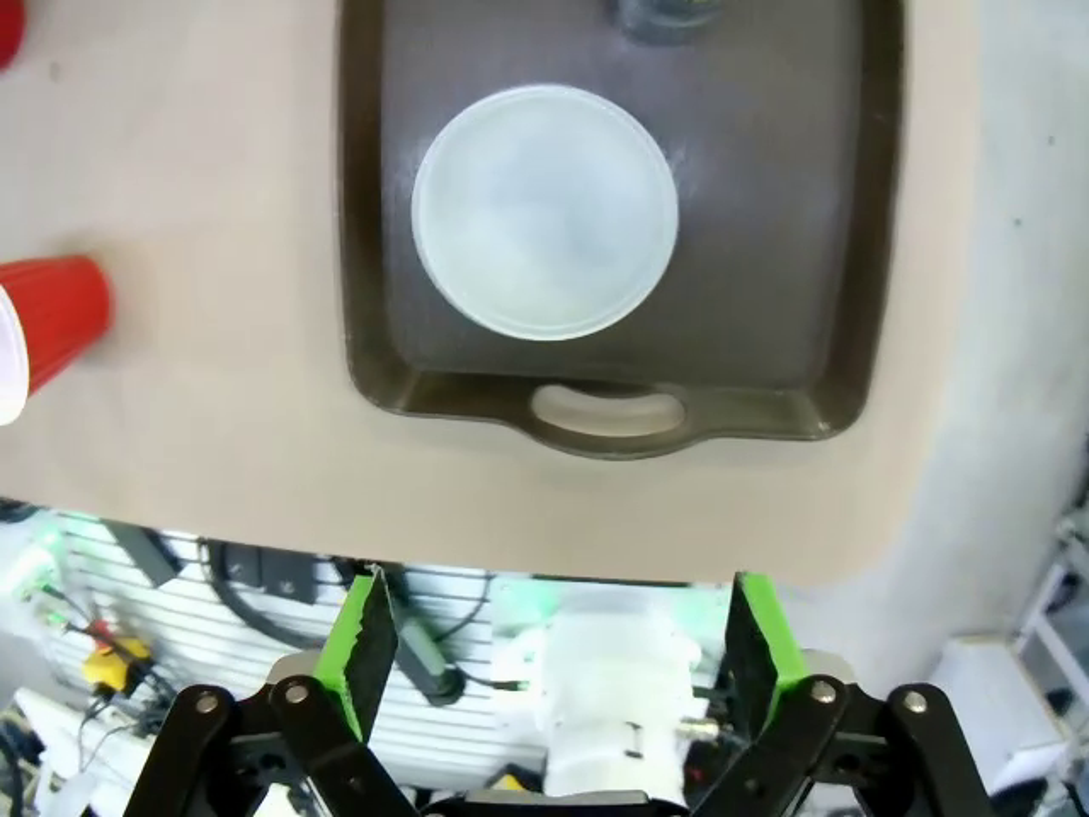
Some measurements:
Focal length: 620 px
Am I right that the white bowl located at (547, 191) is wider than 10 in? No.
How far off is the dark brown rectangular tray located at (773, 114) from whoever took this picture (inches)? 11.0
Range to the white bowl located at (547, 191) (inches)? 11.8
